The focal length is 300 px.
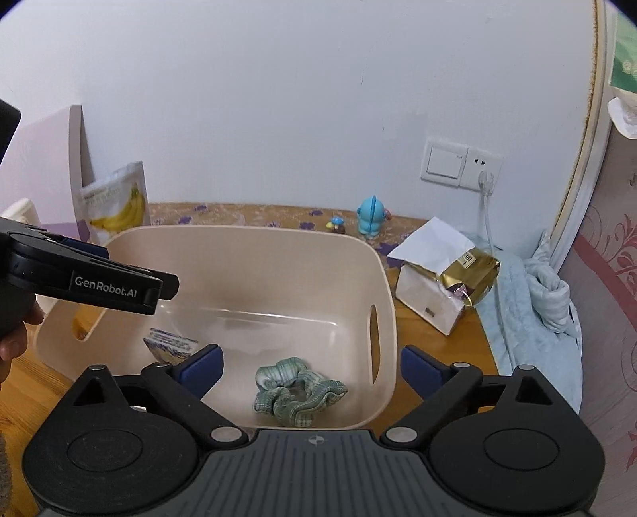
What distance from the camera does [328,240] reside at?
30.2 cm

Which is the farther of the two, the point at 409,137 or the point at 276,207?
the point at 276,207

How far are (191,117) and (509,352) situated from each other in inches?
28.56

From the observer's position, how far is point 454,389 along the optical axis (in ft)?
0.245

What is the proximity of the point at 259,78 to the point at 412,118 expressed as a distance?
29.6 cm

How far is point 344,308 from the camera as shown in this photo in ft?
1.109

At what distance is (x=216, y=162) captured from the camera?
1.853ft

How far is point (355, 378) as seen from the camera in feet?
0.949

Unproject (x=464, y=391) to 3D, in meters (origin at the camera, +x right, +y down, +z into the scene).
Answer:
(0.042, 0.032, 0.073)

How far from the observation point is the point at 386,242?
20.52 inches

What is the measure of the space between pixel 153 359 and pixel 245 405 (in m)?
0.130

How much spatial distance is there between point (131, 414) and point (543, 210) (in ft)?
2.619

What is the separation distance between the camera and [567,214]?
52.2 cm

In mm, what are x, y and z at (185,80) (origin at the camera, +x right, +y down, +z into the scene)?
(-259, -395, 450)

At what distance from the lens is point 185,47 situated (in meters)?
0.403

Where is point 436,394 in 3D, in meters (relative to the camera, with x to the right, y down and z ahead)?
(0.034, 0.032, 0.074)

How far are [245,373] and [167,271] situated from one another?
16.0 cm

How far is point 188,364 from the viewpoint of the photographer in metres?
0.102

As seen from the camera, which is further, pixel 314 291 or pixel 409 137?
pixel 409 137

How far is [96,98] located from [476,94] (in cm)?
82.5

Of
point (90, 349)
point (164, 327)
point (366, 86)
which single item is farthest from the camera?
point (366, 86)

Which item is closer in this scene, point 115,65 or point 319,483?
point 319,483

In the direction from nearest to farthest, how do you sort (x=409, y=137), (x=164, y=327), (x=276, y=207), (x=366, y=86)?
(x=164, y=327) < (x=366, y=86) < (x=409, y=137) < (x=276, y=207)
